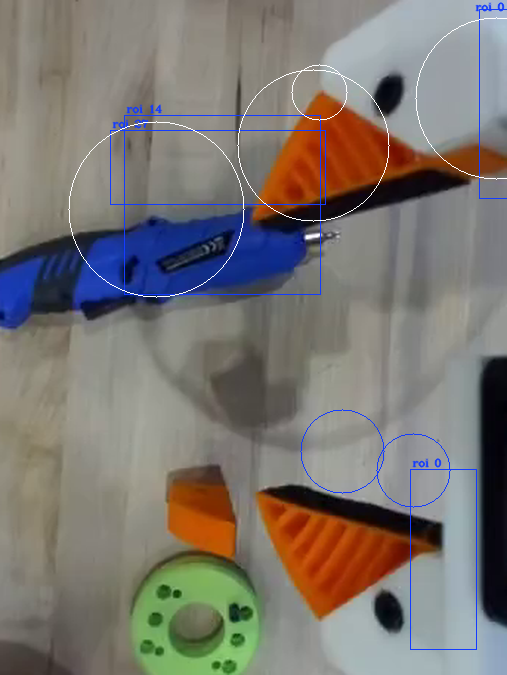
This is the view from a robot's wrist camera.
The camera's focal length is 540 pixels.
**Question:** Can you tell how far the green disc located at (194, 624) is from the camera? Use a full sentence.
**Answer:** The distance between the camera and the green disc located at (194, 624) comes out to 37.0 centimeters.

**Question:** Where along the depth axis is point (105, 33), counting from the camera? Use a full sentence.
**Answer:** The image puts point (105, 33) at a depth of 37.7 centimeters.

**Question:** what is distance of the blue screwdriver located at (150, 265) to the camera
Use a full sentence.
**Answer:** From the viewpoint of this photo, the blue screwdriver located at (150, 265) is 33.5 centimeters away.

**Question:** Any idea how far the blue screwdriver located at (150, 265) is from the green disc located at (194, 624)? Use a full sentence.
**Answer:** The Euclidean distance from the blue screwdriver located at (150, 265) to the green disc located at (194, 624) measures 25.0 centimeters.

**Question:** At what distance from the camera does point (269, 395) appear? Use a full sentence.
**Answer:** By my estimate, point (269, 395) is 38.3 centimeters from the camera.

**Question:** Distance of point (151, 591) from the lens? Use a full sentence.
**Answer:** Looking through the camera, point (151, 591) is about 34.9 centimeters away.

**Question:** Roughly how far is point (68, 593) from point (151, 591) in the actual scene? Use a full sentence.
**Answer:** The 3D distance between point (68, 593) and point (151, 591) comes to 6.2 centimeters.

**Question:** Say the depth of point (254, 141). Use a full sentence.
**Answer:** The image puts point (254, 141) at a depth of 38.6 centimeters.

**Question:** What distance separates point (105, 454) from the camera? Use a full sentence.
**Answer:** The image puts point (105, 454) at a depth of 36.9 centimeters.

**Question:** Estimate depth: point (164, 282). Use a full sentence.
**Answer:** The image puts point (164, 282) at a depth of 33.8 centimeters.

